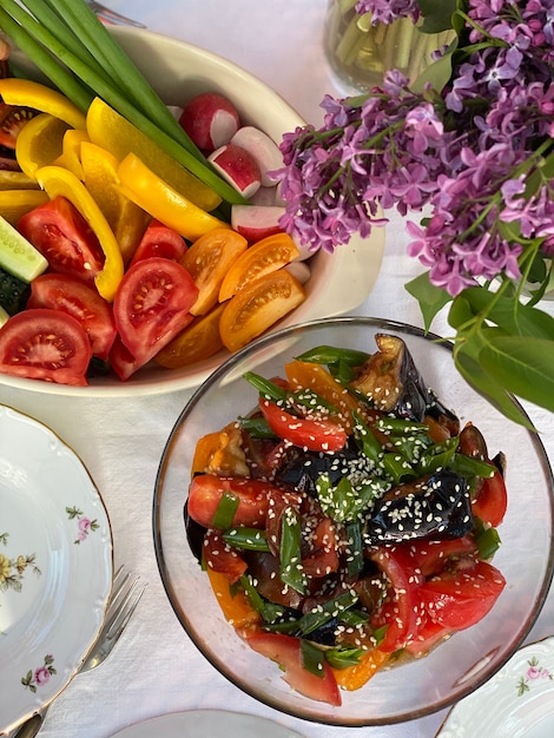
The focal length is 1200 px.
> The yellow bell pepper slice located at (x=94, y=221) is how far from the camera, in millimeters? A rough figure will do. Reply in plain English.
I'd estimate 664 mm.
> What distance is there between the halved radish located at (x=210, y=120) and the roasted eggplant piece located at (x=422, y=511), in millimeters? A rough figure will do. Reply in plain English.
About 247 mm.
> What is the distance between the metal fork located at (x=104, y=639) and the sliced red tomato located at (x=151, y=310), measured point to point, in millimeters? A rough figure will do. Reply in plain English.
approx 197 mm
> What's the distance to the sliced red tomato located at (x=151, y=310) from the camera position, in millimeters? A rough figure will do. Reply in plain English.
Roughly 656 mm from the viewpoint.
